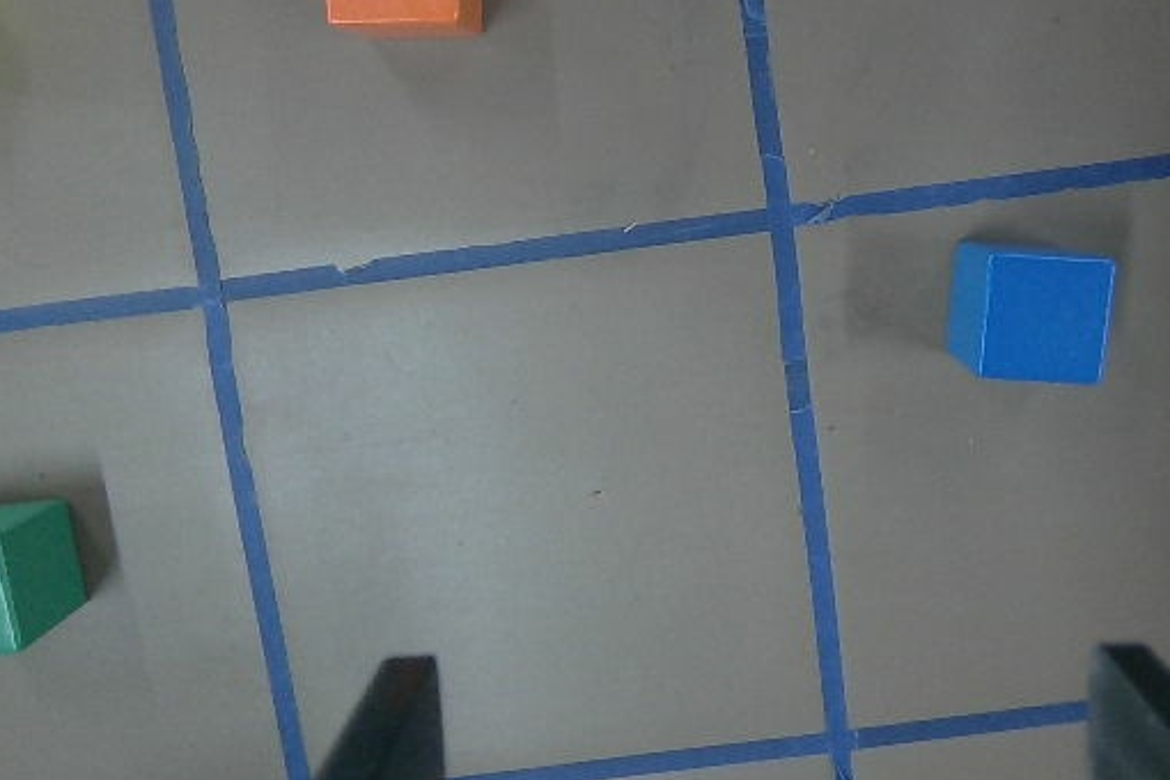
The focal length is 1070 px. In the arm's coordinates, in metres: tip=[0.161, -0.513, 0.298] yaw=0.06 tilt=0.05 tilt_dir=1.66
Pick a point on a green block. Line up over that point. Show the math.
Green block: pixel (10, 558)
Where the gripper would land: (711, 381)
Offset right in the image ≈ -0.281 m
Offset up in the image ≈ -0.058 m
Image right, in the arm's axes = (cos(yaw), sin(yaw)) = (cos(0.06), sin(0.06)) = (0.998, 0.060)
Image up, in the arm's axes = (-sin(yaw), cos(yaw)) = (-0.060, 0.998)
Move = offset right · image right + offset up · image up = -0.281 · (0.998, 0.060) + (-0.058) · (-0.060, 0.998) = (-0.277, -0.075) m
Target = tip + move = (0.161, -0.513) + (-0.277, -0.075) = (-0.116, -0.588) m
Length of the move = √((-0.277)² + (-0.075)²) = 0.287 m
Lined up before the move (within 0.02 m)? 0.287 ≥ 0.02, so no
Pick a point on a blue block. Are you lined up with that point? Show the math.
Blue block: pixel (1028, 310)
Where the gripper would land: (711, 381)
Offset right in the image ≈ 0.119 m
Offset up in the image ≈ 0.032 m
Image right, in the arm's axes = (cos(yaw), sin(yaw)) = (cos(0.06), sin(0.06)) = (0.998, 0.060)
Image up, in the arm's axes = (-sin(yaw), cos(yaw)) = (-0.060, 0.998)
Move = offset right · image right + offset up · image up = 0.119 · (0.998, 0.060) + 0.032 · (-0.060, 0.998) = (0.117, 0.039) m
Target = tip + move = (0.161, -0.513) + (0.117, 0.039) = (0.278, -0.474) m
Length of the move = √(0.117² + 0.039²) = 0.123 m
Lined up (within 0.02 m)? 0.123 ≥ 0.02, so no
